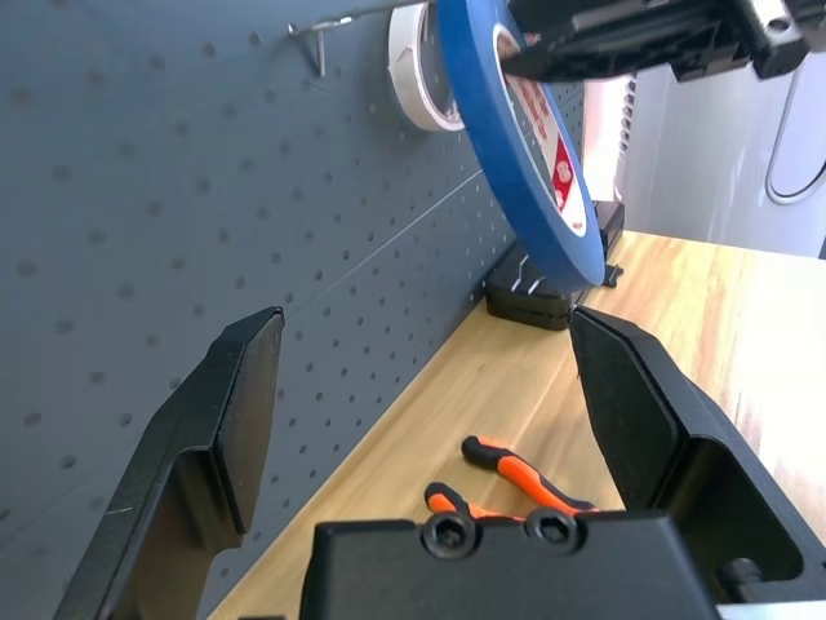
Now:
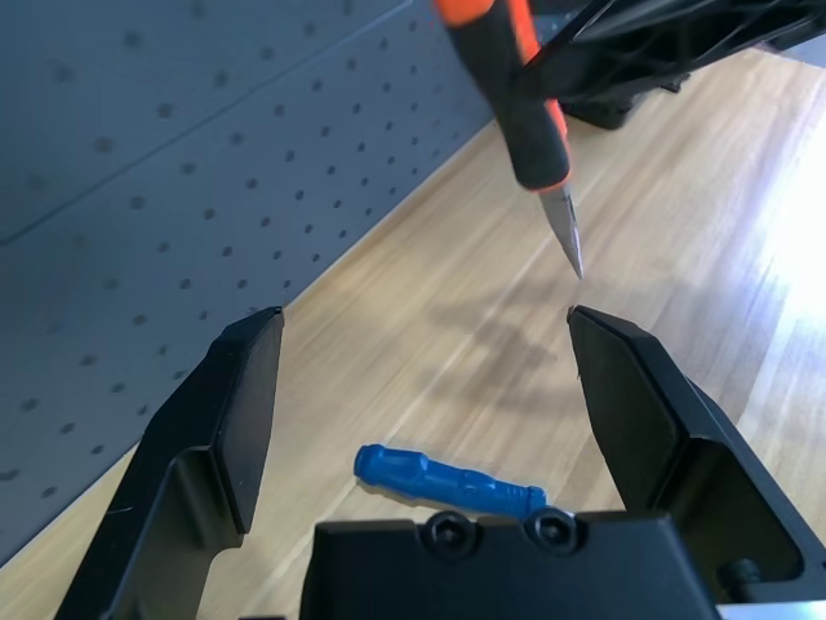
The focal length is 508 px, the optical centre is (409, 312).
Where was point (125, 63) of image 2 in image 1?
[91, 389]
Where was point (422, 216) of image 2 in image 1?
[390, 440]
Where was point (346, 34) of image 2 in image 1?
[293, 311]
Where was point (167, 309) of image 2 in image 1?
hidden
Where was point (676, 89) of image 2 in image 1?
[613, 284]
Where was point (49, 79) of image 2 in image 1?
[22, 419]
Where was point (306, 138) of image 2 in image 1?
hidden
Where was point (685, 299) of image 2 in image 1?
hidden
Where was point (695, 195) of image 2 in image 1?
hidden
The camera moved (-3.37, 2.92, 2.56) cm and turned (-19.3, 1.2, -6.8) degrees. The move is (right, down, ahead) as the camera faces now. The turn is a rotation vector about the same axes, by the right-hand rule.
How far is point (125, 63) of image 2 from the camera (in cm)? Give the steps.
In image 1: (91, 389)
Lens distortion: small
Without the rotation = (91, 389) rotated by (19.3, -1.2, 6.8) degrees = (73, 176)
Disparity in y = 176 − 63 = 113 px
Pixels from centre = 176 − 312 = -136 px
Depth = (focal length × move down − pixels from centre × move ahead) ÷ disparity = (508 × 2.92 − (-136) × 2.56) ÷ 113 = (1483.36 − (-348.16)) ÷ 113 = 1831.52 ÷ 113 = 16.2 cm
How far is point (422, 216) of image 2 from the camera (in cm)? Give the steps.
In image 1: (390, 440)
Lens distortion: small
Without the rotation = (390, 440) rotated by (19.3, -1.2, 6.8) degrees = (375, 263)
Disparity in x = 375 − 422 = -47 px
Pixels from centre = 375 − 409 = -34 px
Depth = (focal length × move right − pixels from centre × move ahead) ÷ disparity = (508 × (-3.37) − (-34) × 2.56) ÷ (-47) = (-1711.96 − (-87.04)) ÷ (-47) = -1624.92 ÷ (-47) = 34.6 cm
